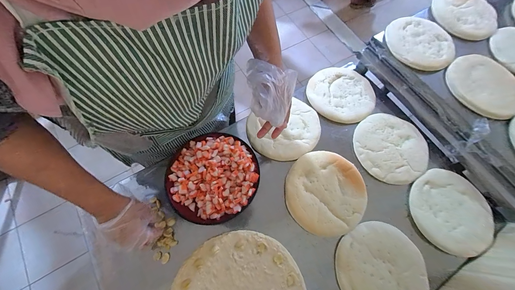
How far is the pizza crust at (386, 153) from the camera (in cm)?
59.3
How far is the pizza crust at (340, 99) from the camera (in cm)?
66.5
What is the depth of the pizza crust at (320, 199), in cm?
54.2
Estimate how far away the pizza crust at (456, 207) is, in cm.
53.4
